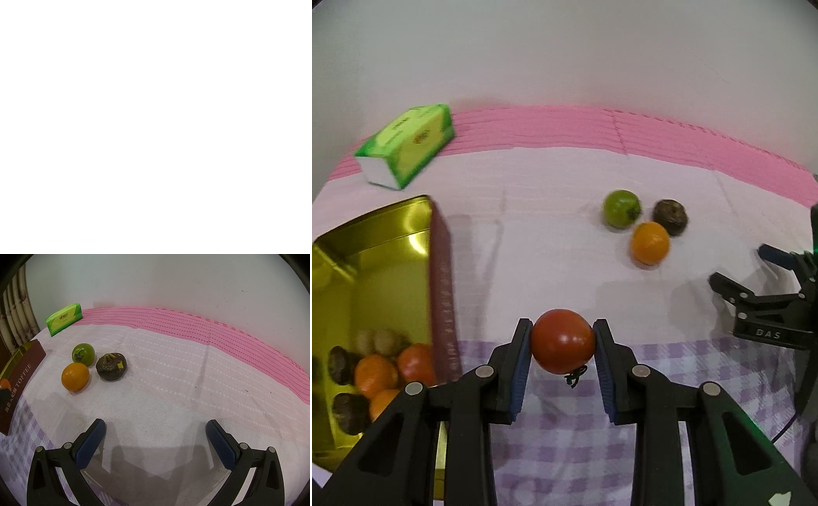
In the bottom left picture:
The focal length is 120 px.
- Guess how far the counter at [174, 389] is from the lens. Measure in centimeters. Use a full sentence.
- The depth of the counter at [174, 389] is 13.8 cm.
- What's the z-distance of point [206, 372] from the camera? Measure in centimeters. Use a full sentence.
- From where the picture was taken, point [206, 372] is about 15.5 cm away.
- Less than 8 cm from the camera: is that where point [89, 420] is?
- No.
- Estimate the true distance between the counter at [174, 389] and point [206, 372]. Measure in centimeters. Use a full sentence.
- The distance from the counter at [174, 389] to point [206, 372] is 5.6 cm.
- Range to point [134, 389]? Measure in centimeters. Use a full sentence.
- The scene depth at point [134, 389] is 13.9 cm.
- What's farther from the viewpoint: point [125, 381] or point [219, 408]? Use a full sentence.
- Between point [125, 381] and point [219, 408], the greater distance from the camera belongs to point [125, 381].
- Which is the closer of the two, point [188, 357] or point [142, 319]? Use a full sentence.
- Between point [188, 357] and point [142, 319], the one closer to the camera is point [188, 357].
